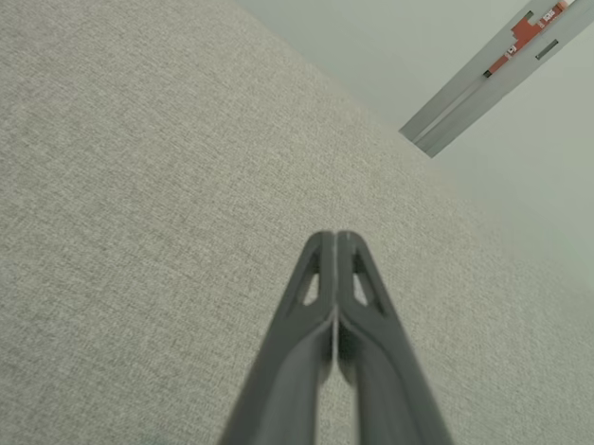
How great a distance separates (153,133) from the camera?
9.59 inches

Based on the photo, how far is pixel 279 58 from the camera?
0.386 metres

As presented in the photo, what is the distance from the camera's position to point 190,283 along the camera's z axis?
205 millimetres

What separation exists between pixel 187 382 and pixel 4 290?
0.073 m

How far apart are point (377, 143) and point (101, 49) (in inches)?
8.80

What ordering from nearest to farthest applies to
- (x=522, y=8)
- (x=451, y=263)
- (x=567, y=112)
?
(x=451, y=263) → (x=522, y=8) → (x=567, y=112)

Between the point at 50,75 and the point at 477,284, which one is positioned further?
the point at 477,284

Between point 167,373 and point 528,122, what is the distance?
70.2cm

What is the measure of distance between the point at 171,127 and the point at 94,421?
153 millimetres

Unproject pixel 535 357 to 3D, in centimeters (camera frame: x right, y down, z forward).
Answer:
(17.7, 9.9, 33.2)

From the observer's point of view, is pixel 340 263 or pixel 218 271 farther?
pixel 218 271

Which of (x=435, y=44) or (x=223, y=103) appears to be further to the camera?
(x=435, y=44)

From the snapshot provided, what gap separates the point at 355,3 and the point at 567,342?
52.6 centimetres

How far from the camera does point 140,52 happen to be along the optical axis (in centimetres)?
27.6

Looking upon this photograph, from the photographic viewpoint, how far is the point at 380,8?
2.157 ft

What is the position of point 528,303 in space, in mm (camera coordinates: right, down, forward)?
(194, 67, 376)

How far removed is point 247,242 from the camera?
23.6cm

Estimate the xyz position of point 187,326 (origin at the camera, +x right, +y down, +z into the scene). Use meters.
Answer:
(-0.045, 0.042, 0.194)

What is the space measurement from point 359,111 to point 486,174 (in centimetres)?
44.6

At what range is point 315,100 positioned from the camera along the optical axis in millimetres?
371

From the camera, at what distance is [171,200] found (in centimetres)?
22.6

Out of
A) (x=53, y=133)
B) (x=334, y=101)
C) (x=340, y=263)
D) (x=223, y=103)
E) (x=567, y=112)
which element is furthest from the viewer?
(x=567, y=112)

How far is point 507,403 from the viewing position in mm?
281
